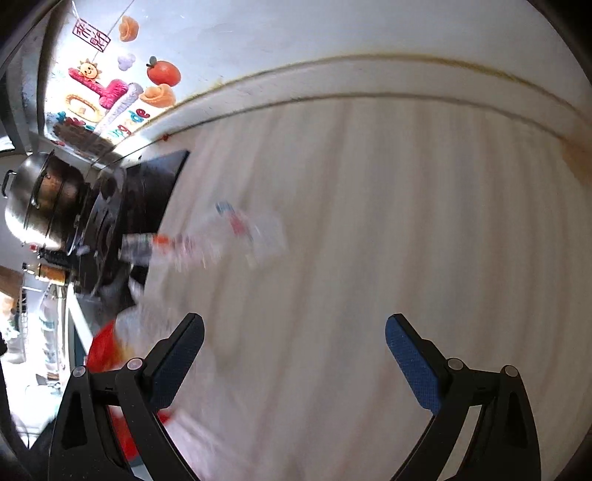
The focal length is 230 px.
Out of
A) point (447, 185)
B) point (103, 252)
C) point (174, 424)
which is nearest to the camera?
point (447, 185)

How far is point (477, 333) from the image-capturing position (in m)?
0.11

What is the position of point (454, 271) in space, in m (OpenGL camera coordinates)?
(0.107, -0.013, -0.124)

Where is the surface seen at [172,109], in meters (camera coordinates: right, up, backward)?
(-0.210, 0.244, -0.294)

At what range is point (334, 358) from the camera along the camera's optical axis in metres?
0.14

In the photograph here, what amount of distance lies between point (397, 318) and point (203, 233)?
7.61 inches

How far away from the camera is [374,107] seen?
7.05 inches

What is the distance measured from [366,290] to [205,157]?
25.5 cm

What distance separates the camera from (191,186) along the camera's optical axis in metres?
0.26

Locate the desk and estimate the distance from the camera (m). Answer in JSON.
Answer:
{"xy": [370, 222], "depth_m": 0.158}

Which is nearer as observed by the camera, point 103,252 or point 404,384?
point 404,384

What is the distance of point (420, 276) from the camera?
0.13 m

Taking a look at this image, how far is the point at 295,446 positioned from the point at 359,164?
0.24 metres

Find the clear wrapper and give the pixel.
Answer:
(237, 237)

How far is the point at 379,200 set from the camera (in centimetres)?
15.9

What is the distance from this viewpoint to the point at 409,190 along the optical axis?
15.0 cm

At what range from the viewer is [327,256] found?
0.16 m

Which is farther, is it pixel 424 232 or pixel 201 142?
pixel 201 142

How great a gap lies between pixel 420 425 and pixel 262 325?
0.14m
